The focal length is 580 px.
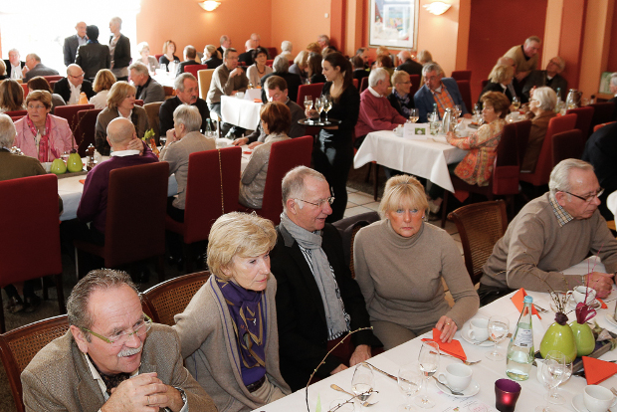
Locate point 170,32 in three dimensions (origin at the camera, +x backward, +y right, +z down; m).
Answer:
(-13.05, -3.12, -3.93)

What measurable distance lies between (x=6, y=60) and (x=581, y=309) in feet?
35.4

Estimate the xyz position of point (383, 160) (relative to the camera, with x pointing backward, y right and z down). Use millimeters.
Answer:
(-5648, 735, -443)

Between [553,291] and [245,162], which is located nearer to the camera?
[553,291]

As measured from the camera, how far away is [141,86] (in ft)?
21.6

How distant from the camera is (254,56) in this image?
10.0 meters

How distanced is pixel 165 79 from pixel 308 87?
3785 millimetres

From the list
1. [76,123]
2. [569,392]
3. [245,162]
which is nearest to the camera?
[569,392]

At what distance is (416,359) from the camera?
6.66 feet

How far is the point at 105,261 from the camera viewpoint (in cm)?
358

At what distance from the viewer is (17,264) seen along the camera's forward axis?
10.5 feet

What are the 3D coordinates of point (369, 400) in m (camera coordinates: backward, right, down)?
(-1.79, 0.19, 0.60)

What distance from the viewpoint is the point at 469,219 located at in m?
3.14

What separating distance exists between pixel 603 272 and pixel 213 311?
198 cm

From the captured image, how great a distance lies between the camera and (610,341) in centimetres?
214

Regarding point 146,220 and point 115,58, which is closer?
point 146,220

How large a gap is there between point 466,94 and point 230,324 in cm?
688

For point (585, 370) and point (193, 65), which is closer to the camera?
point (585, 370)

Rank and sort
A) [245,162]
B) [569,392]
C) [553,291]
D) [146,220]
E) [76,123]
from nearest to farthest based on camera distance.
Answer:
[569,392]
[553,291]
[146,220]
[245,162]
[76,123]

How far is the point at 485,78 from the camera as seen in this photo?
1123 centimetres

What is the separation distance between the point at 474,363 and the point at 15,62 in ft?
30.2

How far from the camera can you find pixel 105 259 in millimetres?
3582

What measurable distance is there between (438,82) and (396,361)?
16.4ft
